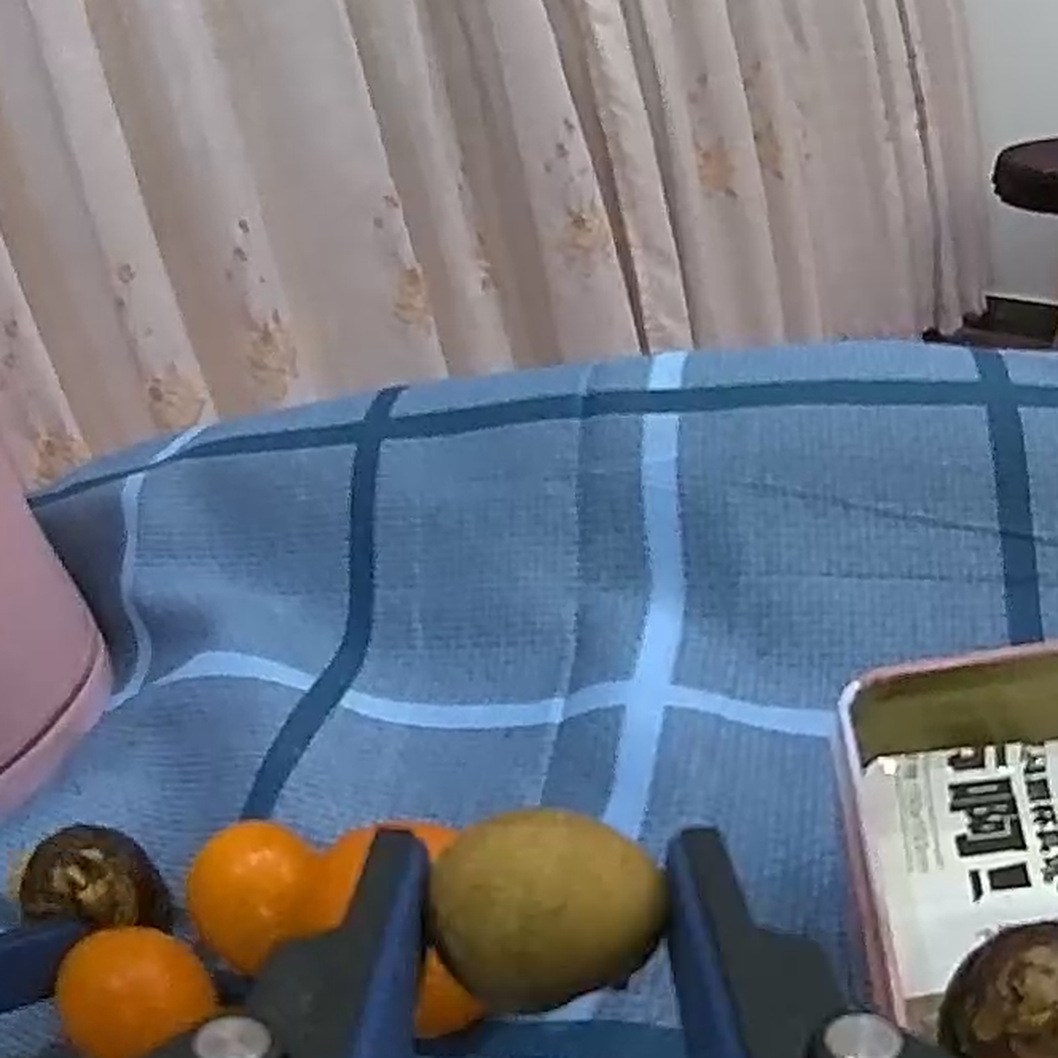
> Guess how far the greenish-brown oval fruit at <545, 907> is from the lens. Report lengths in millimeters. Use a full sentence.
The greenish-brown oval fruit at <545, 907> appears at a camera distance of 108mm.
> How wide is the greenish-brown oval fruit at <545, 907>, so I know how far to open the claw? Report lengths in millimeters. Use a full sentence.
The greenish-brown oval fruit at <545, 907> has a width of 28mm.
